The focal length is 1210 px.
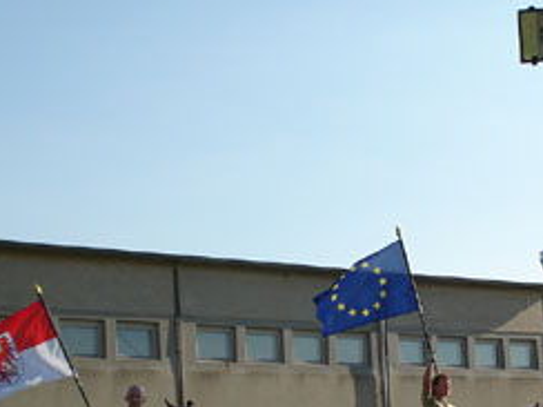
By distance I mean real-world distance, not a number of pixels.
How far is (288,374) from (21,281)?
7.98m

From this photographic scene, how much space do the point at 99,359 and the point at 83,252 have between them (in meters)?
2.72

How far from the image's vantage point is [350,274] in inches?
792

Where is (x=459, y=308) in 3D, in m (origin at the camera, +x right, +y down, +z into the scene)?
(5.91, 3.28, 37.78)

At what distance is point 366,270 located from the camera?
20.0 metres

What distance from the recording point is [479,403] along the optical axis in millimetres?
37238

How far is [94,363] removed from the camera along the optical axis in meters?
30.9

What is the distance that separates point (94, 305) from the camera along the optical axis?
31.4m

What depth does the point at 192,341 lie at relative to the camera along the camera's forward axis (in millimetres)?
32629

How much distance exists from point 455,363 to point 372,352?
3229mm

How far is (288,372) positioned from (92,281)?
6.24 meters

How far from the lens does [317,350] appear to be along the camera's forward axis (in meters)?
35.0

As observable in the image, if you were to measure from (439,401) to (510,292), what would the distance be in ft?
80.8

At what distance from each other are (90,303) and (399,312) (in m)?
13.6

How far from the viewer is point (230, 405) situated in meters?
32.8

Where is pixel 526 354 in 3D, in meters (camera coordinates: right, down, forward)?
(8.39, 4.97, 39.18)

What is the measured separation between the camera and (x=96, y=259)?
31.6m

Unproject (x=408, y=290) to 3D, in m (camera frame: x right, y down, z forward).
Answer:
(2.14, 1.36, 18.89)
